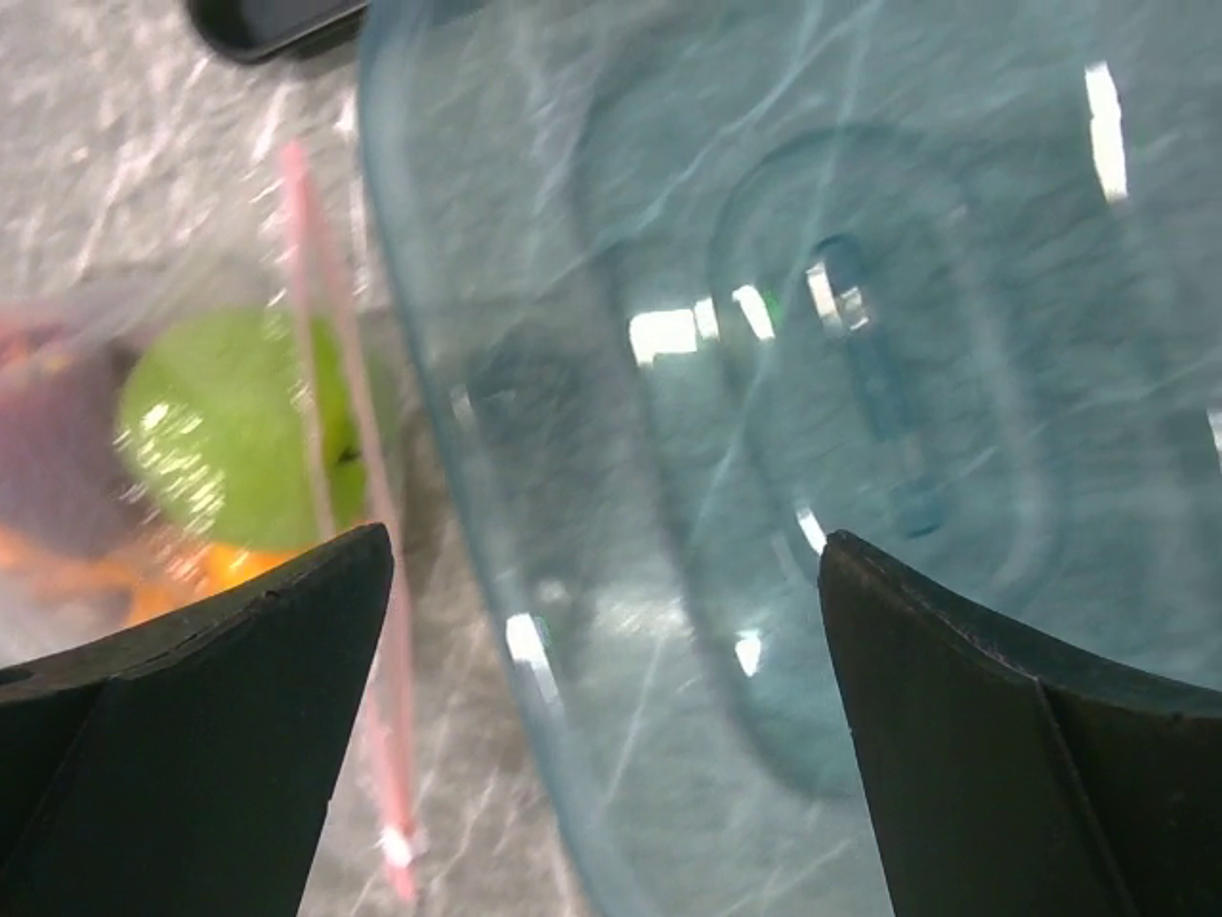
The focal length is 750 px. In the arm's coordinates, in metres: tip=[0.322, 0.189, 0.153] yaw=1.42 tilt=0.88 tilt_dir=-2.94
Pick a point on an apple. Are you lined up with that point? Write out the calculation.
Apple: at (230, 430)
Where the gripper would land, going straight down: (761, 479)
Error right in the image ≈ -0.127 m
Error up in the image ≈ 0.020 m
Image right, in the arm's axes = (cos(yaw), sin(yaw)) = (cos(1.42), sin(1.42)) = (0.150, 0.989)
Image up, in the arm's axes = (-sin(yaw), cos(yaw)) = (-0.989, 0.150)
Move = error right · image right + error up · image up = -0.127 · (0.150, 0.989) + 0.020 · (-0.989, 0.150) = (-0.039, -0.123) m
Target = tip + move = (0.322, 0.189) + (-0.039, -0.123) = (0.283, 0.066) m
Distance to move = √((-0.039)² + (-0.123)²) = 0.129 m
Lined up (within 0.02 m)? 0.129 ≥ 0.02, so no
